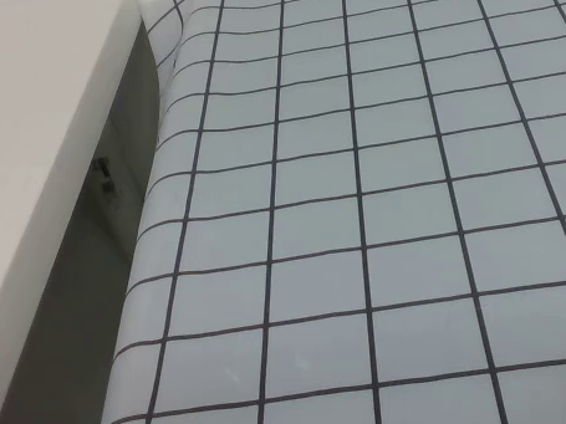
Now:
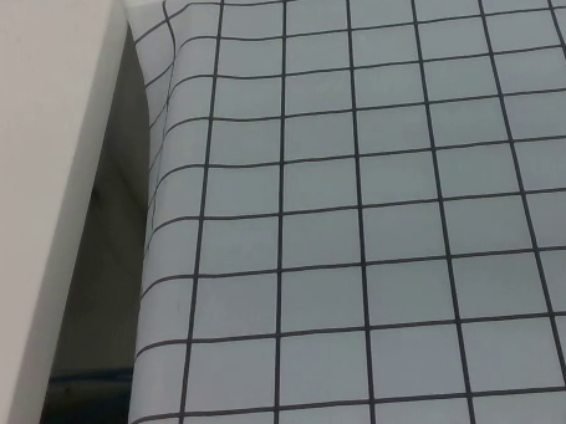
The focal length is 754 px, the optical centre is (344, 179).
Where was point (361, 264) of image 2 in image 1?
[355, 149]
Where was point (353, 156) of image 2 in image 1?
[347, 75]
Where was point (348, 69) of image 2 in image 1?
[342, 17]
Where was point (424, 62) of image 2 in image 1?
[413, 5]
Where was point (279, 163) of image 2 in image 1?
[276, 88]
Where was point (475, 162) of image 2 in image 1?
[464, 66]
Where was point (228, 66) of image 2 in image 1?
[229, 28]
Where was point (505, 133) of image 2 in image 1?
[491, 43]
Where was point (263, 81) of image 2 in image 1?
[262, 34]
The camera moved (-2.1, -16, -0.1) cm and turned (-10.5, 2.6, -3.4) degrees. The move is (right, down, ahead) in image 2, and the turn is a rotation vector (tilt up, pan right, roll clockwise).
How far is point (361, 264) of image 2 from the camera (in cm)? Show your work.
In image 1: (355, 149)
Lens distortion: small
Without the rotation = (355, 149) rotated by (10.5, -2.6, 3.4) degrees = (327, 8)
Parallax in y = 8 - 264 = -256 px
Pixels from centre = 8 - 179 = -171 px
Depth = (focal length · move down - pixels from centre · move ahead) / parallax = (754 · (-16) - (-171) · (-0.1)) / (-256) = (-12064 - 17.1) / (-256) = -12081.1 / (-256) = 47.2 cm
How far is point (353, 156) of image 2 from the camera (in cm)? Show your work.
In image 1: (347, 75)
Lens distortion: small
Without the rotation = (347, 75) rotated by (10.5, -2.6, 3.4) degrees = (323, -72)
Parallax in y = -72 - 156 = -228 px
Pixels from centre = -72 - 179 = -251 px
Depth = (focal length · move down - pixels from centre · move ahead) / parallax = (754 · (-16) - (-251) · (-0.1)) / (-228) = (-12064 - 25.1) / (-228) = -12089.1 / (-228) = 53.0 cm
